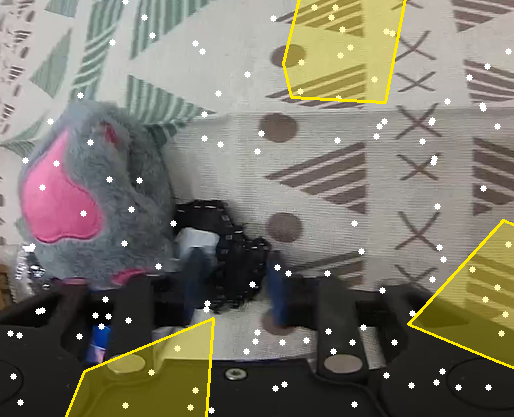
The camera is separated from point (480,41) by 12.9 cm.
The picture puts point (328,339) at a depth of 6.9 cm.
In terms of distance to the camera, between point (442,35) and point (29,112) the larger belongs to point (29,112).
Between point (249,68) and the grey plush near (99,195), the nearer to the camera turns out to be the grey plush near (99,195).
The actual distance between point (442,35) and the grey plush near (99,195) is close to 16.4 cm.
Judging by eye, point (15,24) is 34.1 cm from the camera.
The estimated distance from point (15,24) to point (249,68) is 36.9 cm.
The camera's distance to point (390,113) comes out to 14.1 cm.
